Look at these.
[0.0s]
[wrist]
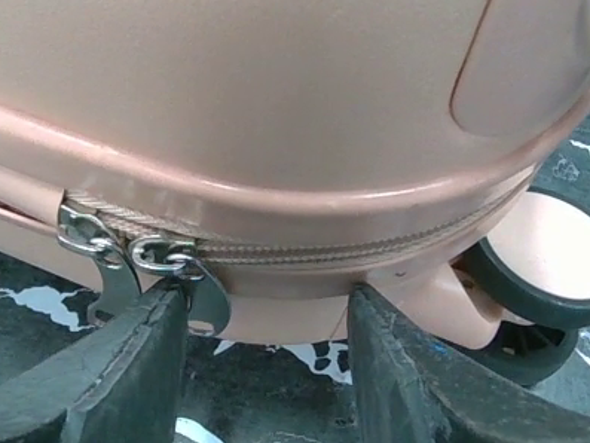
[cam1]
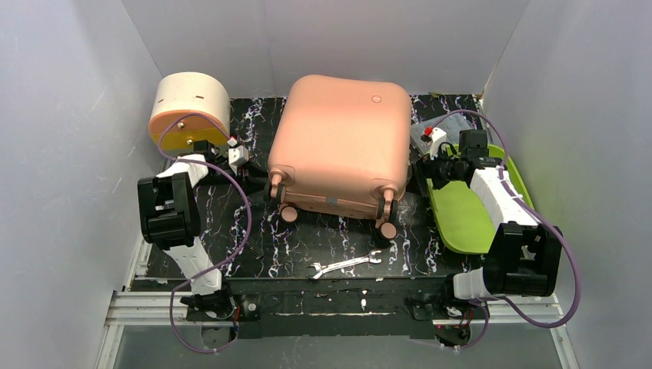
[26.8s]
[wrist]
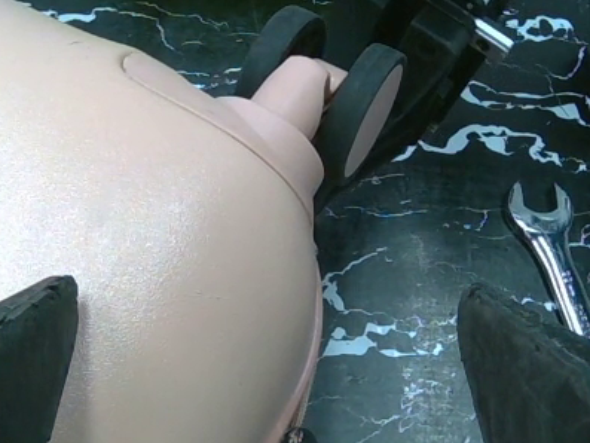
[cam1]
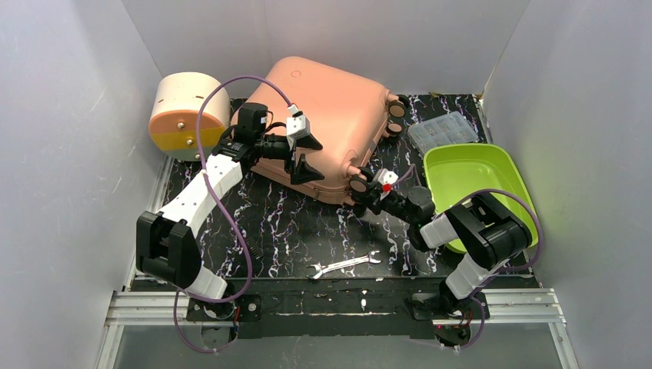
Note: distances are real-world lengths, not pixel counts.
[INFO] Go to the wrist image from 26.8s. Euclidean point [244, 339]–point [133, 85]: 7.7 cm
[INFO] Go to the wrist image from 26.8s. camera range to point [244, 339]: 16.1 cm
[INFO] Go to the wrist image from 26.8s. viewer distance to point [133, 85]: 17.9 cm
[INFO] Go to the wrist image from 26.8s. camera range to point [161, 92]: 18.2 cm
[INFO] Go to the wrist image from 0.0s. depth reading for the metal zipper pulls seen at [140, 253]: 12.7 cm
